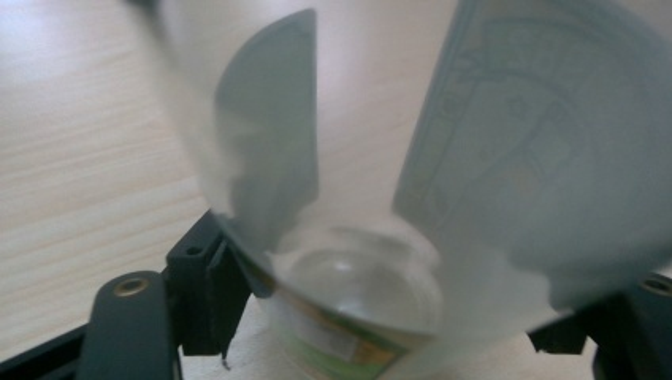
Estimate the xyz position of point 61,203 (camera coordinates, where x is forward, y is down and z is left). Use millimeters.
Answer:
(153, 6, 124)

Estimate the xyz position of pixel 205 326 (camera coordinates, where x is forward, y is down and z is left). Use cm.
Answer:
(7.0, 2.8, 2.7)

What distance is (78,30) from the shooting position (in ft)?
0.76

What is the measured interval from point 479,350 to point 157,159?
0.526ft

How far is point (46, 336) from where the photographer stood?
12.2 centimetres

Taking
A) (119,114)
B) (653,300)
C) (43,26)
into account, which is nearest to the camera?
(653,300)

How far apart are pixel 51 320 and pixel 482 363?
0.15 meters

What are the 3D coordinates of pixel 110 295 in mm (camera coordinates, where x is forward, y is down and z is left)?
(63, 19, 42)

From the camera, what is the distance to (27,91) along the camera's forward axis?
0.20m

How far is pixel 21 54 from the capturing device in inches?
8.44

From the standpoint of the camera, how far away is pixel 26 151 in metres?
0.17

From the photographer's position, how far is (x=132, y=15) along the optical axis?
24.6 centimetres

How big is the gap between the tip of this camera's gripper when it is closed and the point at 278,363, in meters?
0.06

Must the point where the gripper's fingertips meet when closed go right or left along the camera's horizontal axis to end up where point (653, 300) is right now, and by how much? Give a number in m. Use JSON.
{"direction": "right", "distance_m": 0.048}

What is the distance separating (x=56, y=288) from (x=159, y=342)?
0.374ft

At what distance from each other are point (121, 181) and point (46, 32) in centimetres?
15.2

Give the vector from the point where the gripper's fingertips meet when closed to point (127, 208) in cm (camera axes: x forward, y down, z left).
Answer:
(3.9, 0.1, 10.3)

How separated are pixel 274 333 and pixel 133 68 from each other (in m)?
0.18

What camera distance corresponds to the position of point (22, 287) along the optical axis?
13.2 centimetres

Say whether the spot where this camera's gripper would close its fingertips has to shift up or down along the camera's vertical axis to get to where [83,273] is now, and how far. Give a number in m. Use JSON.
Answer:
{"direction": "down", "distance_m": 0.026}

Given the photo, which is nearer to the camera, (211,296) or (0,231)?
(211,296)

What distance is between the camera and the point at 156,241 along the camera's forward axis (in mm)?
144

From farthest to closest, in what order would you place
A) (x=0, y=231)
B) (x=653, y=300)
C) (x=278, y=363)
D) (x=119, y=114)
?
(x=119, y=114)
(x=0, y=231)
(x=278, y=363)
(x=653, y=300)

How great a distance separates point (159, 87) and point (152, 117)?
0.093 feet

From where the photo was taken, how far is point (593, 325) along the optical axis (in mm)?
68

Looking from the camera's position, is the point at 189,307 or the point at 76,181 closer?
the point at 189,307

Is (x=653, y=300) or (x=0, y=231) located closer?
(x=653, y=300)
